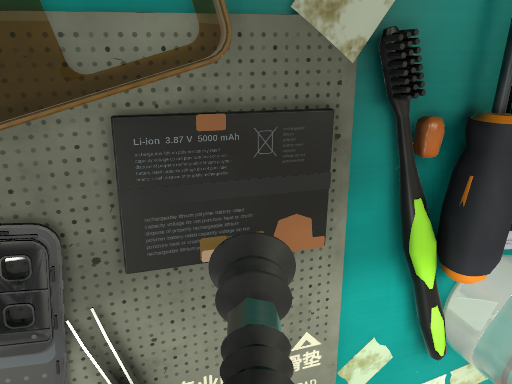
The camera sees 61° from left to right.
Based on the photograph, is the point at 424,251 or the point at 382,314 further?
the point at 382,314

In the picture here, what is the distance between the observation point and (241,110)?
0.165 metres

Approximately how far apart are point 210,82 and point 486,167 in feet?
0.409

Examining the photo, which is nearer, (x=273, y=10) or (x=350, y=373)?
(x=273, y=10)

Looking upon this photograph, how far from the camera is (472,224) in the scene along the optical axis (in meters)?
0.194

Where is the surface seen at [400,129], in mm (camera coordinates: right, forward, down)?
(63, 187, -27)

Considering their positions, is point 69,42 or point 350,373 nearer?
point 69,42

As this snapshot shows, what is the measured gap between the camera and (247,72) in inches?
6.34

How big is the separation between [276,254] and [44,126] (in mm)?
90

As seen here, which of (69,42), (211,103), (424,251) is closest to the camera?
(69,42)

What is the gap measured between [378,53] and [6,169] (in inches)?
5.80

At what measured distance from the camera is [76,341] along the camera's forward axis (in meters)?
0.172

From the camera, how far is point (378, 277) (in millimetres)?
216

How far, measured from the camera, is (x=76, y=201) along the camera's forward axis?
0.156 m

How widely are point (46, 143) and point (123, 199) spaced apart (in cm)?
3.2

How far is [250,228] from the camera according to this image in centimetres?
17.7

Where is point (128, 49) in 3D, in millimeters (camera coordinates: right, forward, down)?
(-43, 146, -48)

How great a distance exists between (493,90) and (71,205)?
0.630 feet

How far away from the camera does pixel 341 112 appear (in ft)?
0.586

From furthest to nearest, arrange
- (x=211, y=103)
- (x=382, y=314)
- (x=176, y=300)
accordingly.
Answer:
1. (x=382, y=314)
2. (x=176, y=300)
3. (x=211, y=103)

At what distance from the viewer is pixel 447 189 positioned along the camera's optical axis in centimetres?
20.8

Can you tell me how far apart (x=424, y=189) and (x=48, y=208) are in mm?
165

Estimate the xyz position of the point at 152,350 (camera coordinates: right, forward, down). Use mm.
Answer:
(-44, 185, 68)
